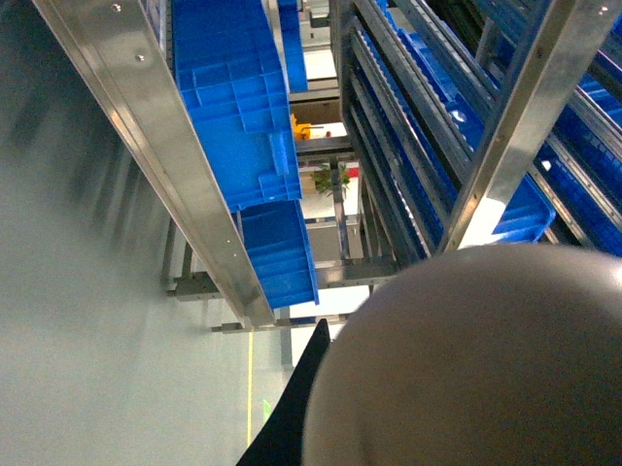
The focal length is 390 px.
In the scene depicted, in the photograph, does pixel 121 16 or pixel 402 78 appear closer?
pixel 121 16

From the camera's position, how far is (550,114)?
54.7cm

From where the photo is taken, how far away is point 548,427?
65 mm

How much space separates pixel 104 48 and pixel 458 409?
1.724 ft

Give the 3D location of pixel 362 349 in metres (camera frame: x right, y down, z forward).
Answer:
(0.010, 0.024, 0.087)

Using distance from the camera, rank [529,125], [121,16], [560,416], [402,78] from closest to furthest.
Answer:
[560,416] → [121,16] → [529,125] → [402,78]

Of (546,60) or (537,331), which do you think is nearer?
(537,331)

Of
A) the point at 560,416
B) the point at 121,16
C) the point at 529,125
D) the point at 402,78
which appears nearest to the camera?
the point at 560,416

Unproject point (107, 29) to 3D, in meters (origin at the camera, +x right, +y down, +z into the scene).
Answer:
(-0.234, -0.236, 0.429)

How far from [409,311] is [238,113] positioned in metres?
0.575

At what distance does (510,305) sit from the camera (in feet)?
0.258

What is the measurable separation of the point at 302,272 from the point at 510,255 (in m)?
0.920

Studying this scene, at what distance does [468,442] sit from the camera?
67mm

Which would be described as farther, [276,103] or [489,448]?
[276,103]

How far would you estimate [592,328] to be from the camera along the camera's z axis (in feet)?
0.236

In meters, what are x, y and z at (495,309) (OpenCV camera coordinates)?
(0.036, 0.014, 0.079)

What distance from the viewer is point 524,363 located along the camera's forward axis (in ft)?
0.234

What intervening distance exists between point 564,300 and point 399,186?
45.47 inches

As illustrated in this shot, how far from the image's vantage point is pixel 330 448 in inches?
3.20

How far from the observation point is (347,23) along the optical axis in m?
1.378

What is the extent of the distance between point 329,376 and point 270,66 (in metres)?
0.554

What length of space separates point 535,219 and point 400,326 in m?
0.838

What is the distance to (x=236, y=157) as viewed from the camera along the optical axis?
674 millimetres
